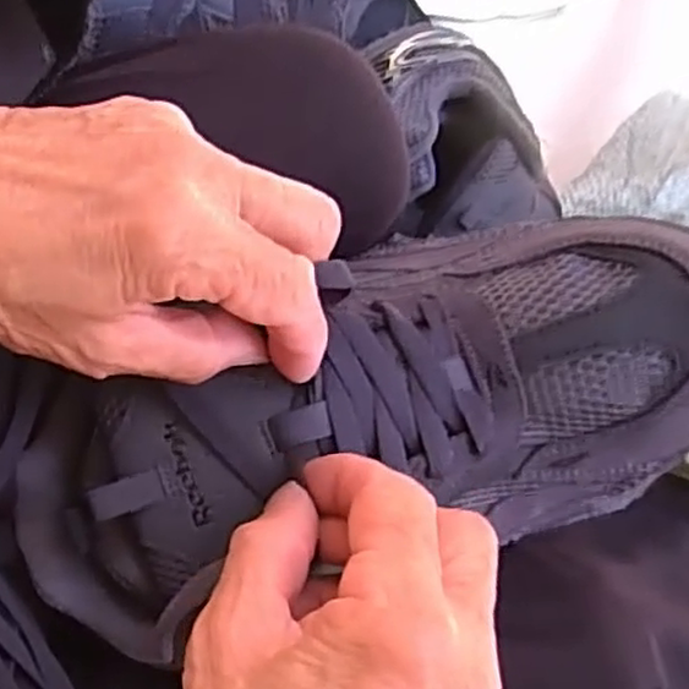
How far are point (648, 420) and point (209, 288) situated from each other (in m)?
0.147

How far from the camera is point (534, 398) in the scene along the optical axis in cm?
27.3

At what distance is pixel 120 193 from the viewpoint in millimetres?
195

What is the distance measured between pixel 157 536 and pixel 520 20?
72.5 centimetres

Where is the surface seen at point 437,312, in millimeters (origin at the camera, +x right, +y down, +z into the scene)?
(27, -9, 276)

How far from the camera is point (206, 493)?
10.18 inches

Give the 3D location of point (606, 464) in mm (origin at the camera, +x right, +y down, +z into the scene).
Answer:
(82, 40, 293)

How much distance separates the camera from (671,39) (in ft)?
2.911

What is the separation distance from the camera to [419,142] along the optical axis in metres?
0.428

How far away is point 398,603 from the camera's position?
193 millimetres

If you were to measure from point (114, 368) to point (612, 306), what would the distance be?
0.488 feet

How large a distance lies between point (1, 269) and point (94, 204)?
2.8cm

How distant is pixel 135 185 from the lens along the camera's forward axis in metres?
0.197

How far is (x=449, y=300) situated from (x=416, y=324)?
1.5 cm

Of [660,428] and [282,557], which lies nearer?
[282,557]

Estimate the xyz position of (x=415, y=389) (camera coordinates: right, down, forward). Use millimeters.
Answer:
(20, 14, 268)

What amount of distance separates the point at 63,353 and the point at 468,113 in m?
0.300

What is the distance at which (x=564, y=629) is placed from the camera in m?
0.302

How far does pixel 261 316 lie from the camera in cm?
22.2
